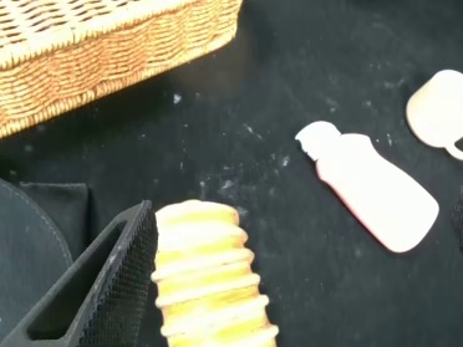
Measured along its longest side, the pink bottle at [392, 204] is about 4.6 inches.
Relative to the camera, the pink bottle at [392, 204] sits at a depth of 11.4 inches.
